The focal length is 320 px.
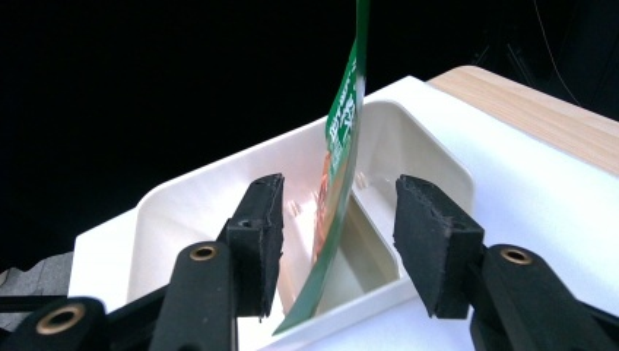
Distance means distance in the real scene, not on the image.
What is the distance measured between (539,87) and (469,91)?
1.008 metres

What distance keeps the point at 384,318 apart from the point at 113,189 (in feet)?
3.562

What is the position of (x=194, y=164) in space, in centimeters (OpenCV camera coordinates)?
(-40.2, -3.8, 111.8)

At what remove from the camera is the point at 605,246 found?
0.235 metres

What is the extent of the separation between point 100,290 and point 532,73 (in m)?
1.450

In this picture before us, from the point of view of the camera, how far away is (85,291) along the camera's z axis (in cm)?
33.4

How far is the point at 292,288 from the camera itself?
0.909ft

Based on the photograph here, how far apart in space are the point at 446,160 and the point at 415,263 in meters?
0.158

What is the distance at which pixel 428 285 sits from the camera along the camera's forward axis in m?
0.080

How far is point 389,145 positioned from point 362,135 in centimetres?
2.7

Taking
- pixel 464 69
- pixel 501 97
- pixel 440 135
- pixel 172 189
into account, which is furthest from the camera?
pixel 464 69

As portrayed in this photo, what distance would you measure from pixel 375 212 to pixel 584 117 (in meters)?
0.278

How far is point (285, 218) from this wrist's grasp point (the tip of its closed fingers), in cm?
21.9

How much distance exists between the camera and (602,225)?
247 mm

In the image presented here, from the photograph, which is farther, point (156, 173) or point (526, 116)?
point (156, 173)

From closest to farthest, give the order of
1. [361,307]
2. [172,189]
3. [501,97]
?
1. [361,307]
2. [172,189]
3. [501,97]

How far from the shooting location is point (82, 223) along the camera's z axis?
3.603 ft

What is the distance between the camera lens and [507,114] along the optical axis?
0.398 m

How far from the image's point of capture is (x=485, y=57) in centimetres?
123.9

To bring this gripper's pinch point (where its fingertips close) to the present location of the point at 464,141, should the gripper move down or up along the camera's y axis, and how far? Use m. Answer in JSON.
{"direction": "up", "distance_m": 0.044}

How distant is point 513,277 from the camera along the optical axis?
59 millimetres

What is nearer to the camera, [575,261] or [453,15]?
[575,261]

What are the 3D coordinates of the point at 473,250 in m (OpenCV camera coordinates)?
(0.037, 0.017, 0.070)

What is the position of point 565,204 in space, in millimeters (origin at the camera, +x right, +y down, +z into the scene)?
(218, 24, 267)

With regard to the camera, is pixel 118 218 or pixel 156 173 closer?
pixel 118 218

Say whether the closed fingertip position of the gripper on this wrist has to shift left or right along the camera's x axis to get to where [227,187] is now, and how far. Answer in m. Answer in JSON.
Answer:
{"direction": "left", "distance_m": 0.084}

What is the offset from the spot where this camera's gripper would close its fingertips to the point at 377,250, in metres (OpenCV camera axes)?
(0.048, 0.056, 0.152)
